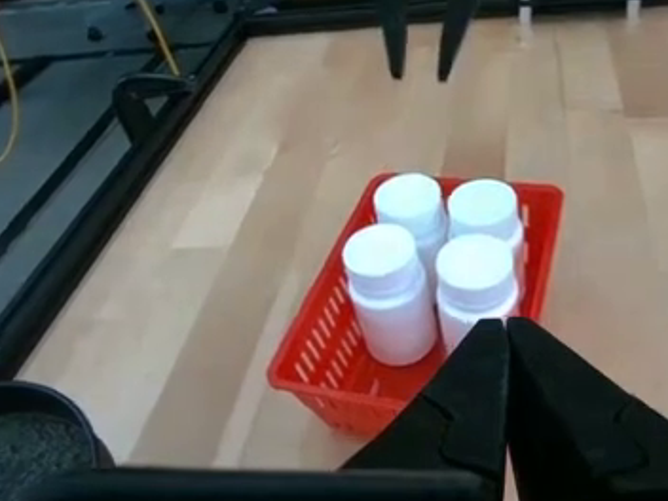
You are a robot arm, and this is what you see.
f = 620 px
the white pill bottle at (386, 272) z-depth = 295 millimetres
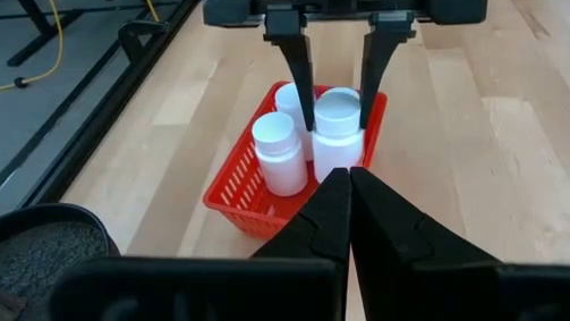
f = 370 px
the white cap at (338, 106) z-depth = 286 millimetres
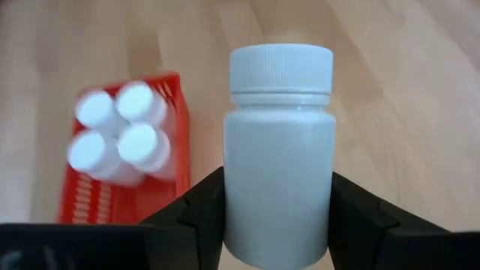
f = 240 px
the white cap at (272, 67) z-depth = 74 millimetres
